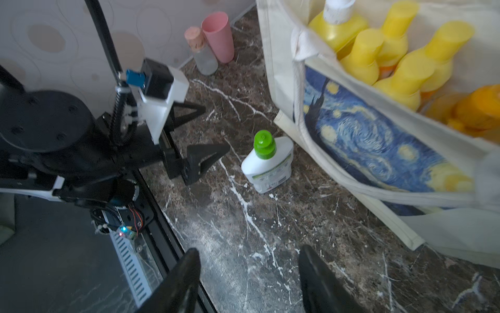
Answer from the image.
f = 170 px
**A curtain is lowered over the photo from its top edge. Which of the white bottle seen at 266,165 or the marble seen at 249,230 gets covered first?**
The white bottle.

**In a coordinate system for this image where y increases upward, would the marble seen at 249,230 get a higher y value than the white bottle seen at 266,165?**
No.

